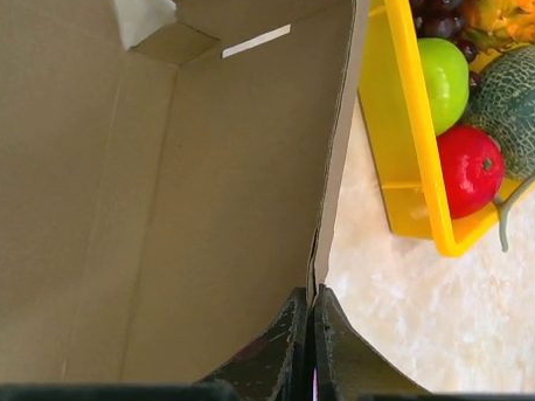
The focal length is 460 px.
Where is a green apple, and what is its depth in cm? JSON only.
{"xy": [444, 61], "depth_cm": 32.4}
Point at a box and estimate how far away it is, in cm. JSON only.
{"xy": [143, 206], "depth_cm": 23.6}
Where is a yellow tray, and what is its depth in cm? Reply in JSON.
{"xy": [391, 81], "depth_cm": 32.2}
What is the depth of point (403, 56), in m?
0.300
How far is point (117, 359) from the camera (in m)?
0.228
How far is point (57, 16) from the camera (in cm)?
20.5
